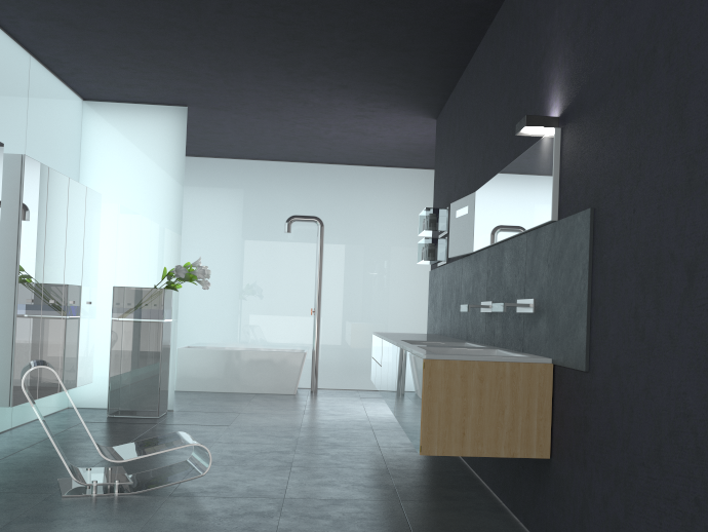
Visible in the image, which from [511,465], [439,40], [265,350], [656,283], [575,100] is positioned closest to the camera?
[656,283]

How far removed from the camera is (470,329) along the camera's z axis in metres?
7.97

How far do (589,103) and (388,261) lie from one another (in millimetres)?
10790

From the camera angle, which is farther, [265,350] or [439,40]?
[265,350]

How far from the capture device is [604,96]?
14.2ft

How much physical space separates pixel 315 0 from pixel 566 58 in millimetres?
2912

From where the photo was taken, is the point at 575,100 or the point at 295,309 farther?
the point at 295,309

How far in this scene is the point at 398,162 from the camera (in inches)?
591

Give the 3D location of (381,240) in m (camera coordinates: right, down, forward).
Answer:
(0.46, -0.42, 15.35)

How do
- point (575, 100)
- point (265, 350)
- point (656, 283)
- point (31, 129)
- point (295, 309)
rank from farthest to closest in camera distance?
point (295, 309) > point (265, 350) > point (31, 129) > point (575, 100) > point (656, 283)

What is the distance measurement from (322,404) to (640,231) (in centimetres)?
942

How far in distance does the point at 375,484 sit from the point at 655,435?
3729mm

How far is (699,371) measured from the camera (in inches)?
120

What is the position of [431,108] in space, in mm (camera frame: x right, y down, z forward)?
(935, -1894, 10962)

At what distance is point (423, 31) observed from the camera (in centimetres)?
802

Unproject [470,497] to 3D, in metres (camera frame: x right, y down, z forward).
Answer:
(0.84, 1.67, 6.48)

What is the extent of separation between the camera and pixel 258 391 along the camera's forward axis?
13996 millimetres

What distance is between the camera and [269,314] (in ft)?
50.0

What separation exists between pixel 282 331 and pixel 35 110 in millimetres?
6503

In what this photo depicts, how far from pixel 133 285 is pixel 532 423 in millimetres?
7401

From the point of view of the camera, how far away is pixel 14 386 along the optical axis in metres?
8.15

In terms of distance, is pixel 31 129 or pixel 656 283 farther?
pixel 31 129

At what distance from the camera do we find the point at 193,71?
9.84 meters
